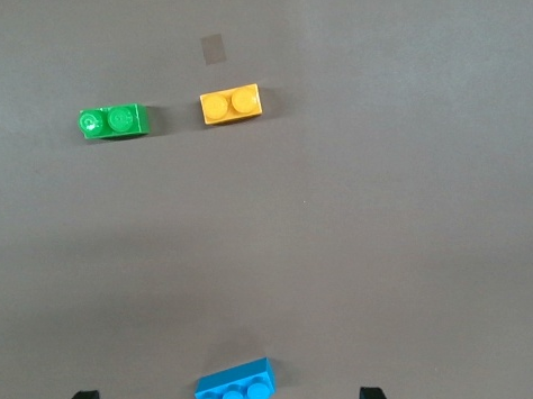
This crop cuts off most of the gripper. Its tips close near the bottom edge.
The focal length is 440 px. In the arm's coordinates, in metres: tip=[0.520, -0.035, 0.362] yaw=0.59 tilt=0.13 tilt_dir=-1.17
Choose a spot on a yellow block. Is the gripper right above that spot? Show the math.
Yellow block: pixel (235, 103)
Spot straight below the gripper: (258, 218)
Gap right in the picture: about -0.020 m
Gap up in the picture: about 0.130 m
Picture right, in the arm's axes = (cos(yaw), sin(yaw)) = (cos(0.59), sin(0.59)) = (0.831, 0.556)
Picture up, in the arm's axes = (-sin(yaw), cos(yaw)) = (-0.556, 0.831)
Move = gap right * picture right + gap up * picture up = -0.020 * (0.831, 0.556) + 0.130 * (-0.556, 0.831) = (-0.089, 0.097) m
Target = tip + move = (0.520, -0.035) + (-0.089, 0.097) = (0.431, 0.062) m
Length of the move = sqrt((-0.089)^2 + 0.097^2) = 0.132 m
Lined up (within 0.02 m)? 0.132 >= 0.02, so no
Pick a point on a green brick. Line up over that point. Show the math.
Green brick: pixel (115, 120)
Spot straight below the gripper: (258, 218)
Gap right in the picture: about -0.148 m
Gap up in the picture: about 0.116 m
Picture right, in the arm's axes = (cos(yaw), sin(yaw)) = (cos(0.59), sin(0.59)) = (0.831, 0.556)
Picture up, in the arm's axes = (-sin(yaw), cos(yaw)) = (-0.556, 0.831)
Move = gap right * picture right + gap up * picture up = -0.148 * (0.831, 0.556) + 0.116 * (-0.556, 0.831) = (-0.187, 0.014) m
Target = tip + move = (0.520, -0.035) + (-0.187, 0.014) = (0.333, -0.021) m
Length of the move = sqrt((-0.187)^2 + 0.014^2) = 0.188 m
Lined up to begin with (within 0.02 m)? 0.188 >= 0.02, so no
